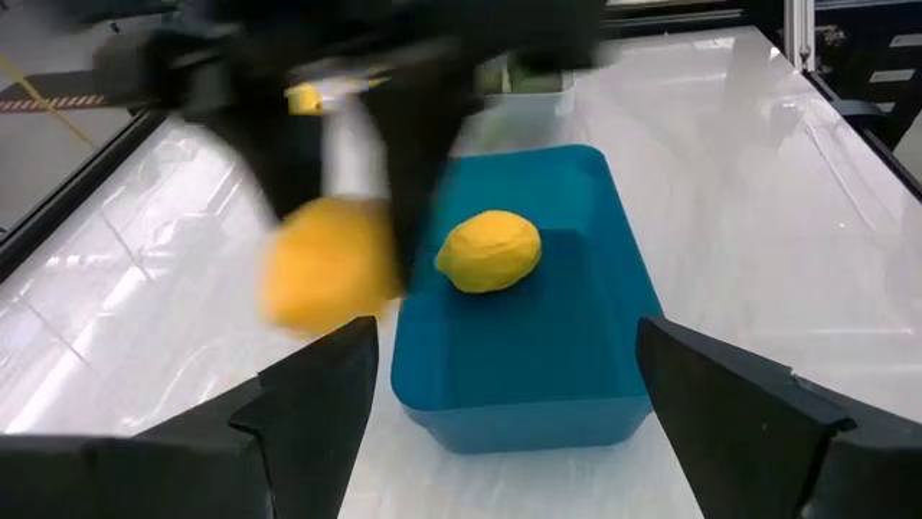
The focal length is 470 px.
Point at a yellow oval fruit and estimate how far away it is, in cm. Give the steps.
Location: (487, 257)
Opposite edges: (440, 251), (539, 251)
Size in the image = 539 − 440 = 99 px
True size ≈ 6.4 cm
Depth = focal length × true size ÷ size in the image = 470 × 6.4 ÷ 99 = 30.4 cm
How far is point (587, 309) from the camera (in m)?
0.302
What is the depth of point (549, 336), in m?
0.292
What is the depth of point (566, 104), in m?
0.377
